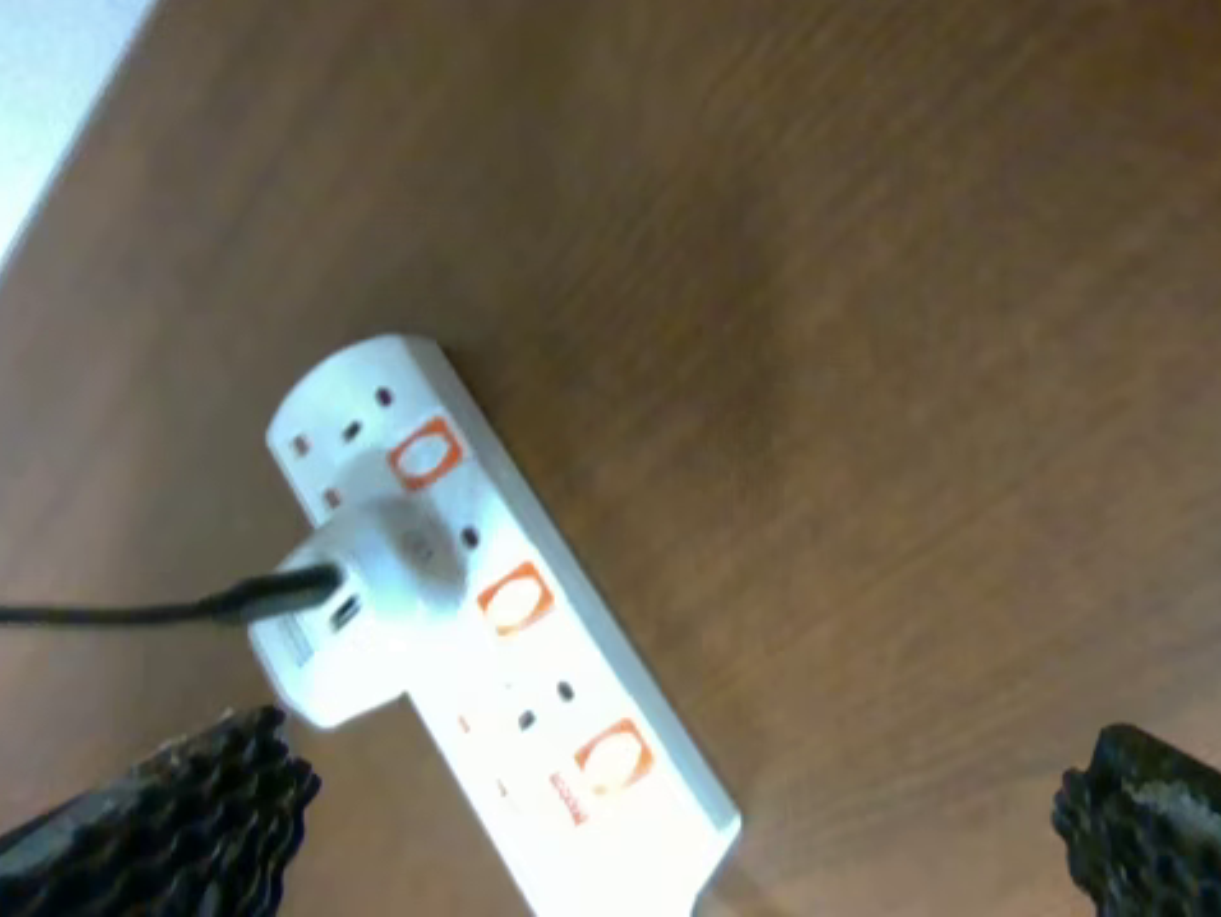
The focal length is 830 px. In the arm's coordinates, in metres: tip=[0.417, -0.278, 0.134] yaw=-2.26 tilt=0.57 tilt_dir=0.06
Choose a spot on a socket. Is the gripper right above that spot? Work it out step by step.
Socket: pixel (478, 632)
Where the gripper would land: (908, 572)
Gap right in the picture: about -0.123 m
Gap up in the picture: about -0.024 m
Picture right, in the arm's axes = (cos(yaw), sin(yaw)) = (cos(-2.26), sin(-2.26)) = (-0.636, -0.772)
Picture up, in the arm's axes = (-sin(yaw), cos(yaw)) = (0.772, -0.636)
Move = gap right * picture right + gap up * picture up = -0.123 * (-0.636, -0.772) + (-0.024) * (0.772, -0.636) = (0.060, 0.110) m
Goal = tip + move = (0.417, -0.278) + (0.060, 0.110) = (0.477, -0.168) m
Length of the move = sqrt(0.060^2 + 0.110^2) = 0.125 m
Lined up (within 0.02 m)? 0.125 >= 0.02, so no
